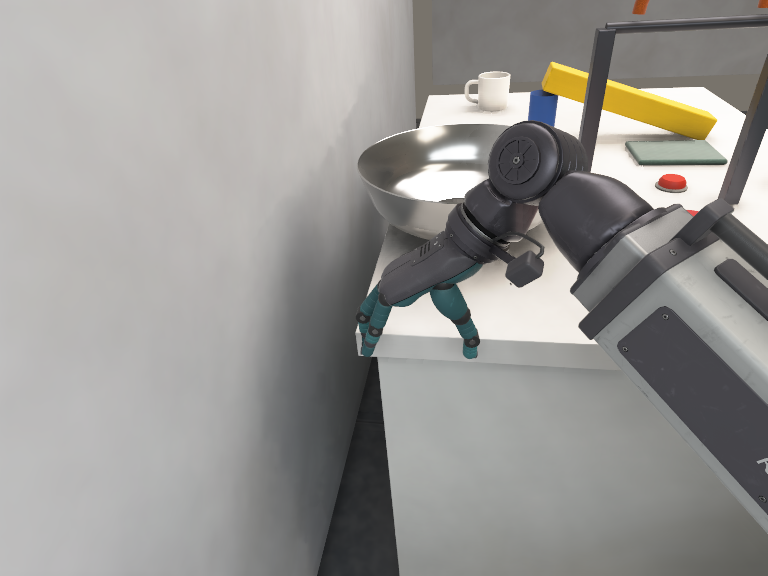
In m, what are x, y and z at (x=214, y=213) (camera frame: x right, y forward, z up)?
(-0.212, 0.616, 0.093)

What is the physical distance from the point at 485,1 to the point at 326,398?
4449 millimetres

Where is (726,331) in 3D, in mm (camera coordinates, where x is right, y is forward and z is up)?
(208, 298, -26)

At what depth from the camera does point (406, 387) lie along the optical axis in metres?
0.678

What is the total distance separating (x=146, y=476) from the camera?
49.9 cm

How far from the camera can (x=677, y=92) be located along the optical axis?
1.368 metres

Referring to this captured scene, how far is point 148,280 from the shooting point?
19.37 inches

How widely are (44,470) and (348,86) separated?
1113 millimetres

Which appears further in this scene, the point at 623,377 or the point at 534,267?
the point at 623,377

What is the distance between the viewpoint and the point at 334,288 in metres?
1.190

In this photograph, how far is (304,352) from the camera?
982mm

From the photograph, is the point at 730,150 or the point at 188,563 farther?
the point at 730,150

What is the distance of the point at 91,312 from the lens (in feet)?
1.373

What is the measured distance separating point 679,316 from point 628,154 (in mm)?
826

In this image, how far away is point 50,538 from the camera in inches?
15.12

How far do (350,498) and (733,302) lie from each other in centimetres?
114.7

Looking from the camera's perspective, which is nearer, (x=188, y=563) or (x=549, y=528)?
(x=188, y=563)

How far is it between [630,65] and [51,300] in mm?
5282

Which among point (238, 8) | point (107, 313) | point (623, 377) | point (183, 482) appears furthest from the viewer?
point (238, 8)

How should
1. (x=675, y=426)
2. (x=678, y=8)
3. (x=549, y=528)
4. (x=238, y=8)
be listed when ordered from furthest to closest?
1. (x=678, y=8)
2. (x=549, y=528)
3. (x=238, y=8)
4. (x=675, y=426)

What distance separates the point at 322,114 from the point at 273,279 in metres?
0.430

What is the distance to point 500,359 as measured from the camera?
597mm

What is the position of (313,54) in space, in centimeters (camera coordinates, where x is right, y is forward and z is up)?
(-14.0, 97.6, 46.3)
